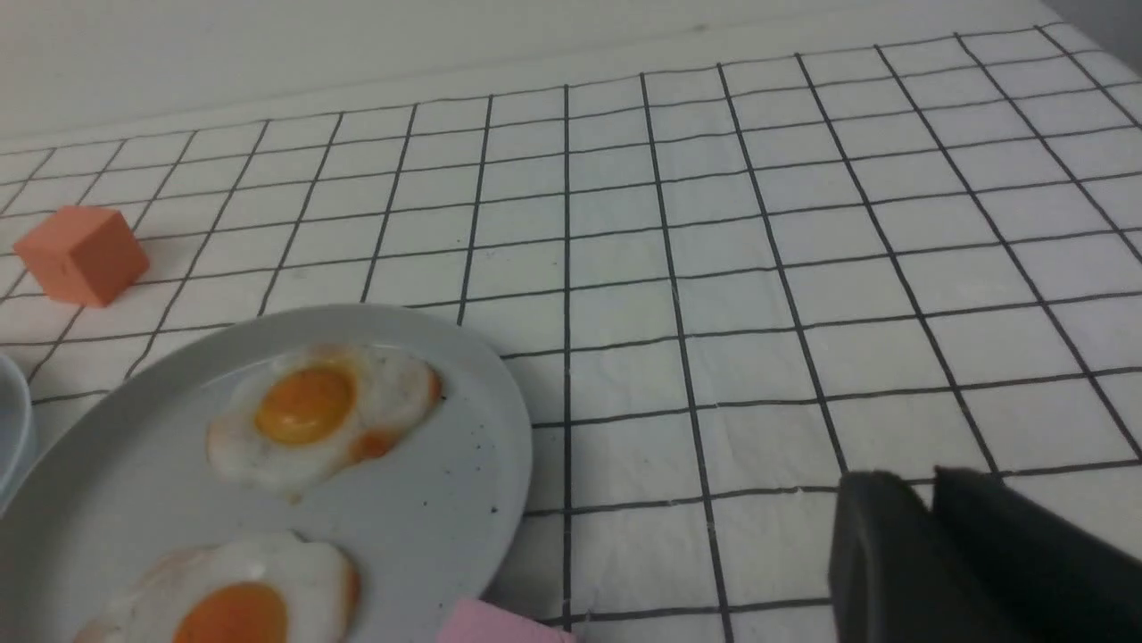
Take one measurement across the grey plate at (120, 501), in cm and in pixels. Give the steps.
True span ≈ 18.2 cm
Opposite edges: (30, 474), (529, 472)
Span in the image = sqrt((529 - 30)^2 + (474 - 472)^2) = 499 px
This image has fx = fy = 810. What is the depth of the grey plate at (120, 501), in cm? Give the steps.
Distance from the camera = focal length * true span / span in the image = 810 * 18.2 / 499 = 29.5 cm
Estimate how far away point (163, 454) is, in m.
0.319
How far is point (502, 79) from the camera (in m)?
0.540
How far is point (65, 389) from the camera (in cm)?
35.7
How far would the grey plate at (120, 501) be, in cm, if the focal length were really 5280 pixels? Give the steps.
Distance from the camera = focal length * true span / span in the image = 5280 * 18.2 / 499 = 192.6 cm
